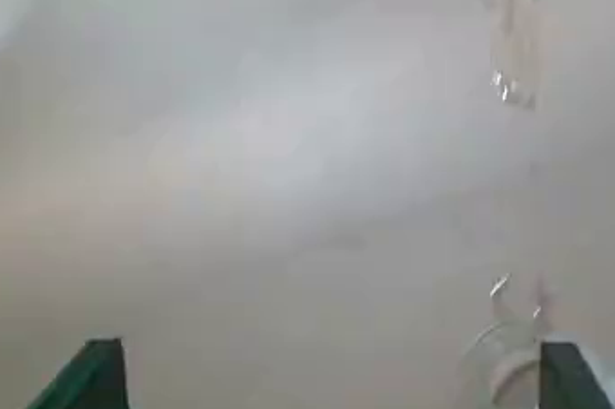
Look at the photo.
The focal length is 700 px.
If the gripper moves 40cm in the direction it points, is it still short of the conical flask @ (512, 400), or not? -> no
Give the two-axis move, ignoring depth, that centers the gripper on the conical flask @ (512, 400). Answer in cm. -> 8.2cm to the right; 13.4cm down
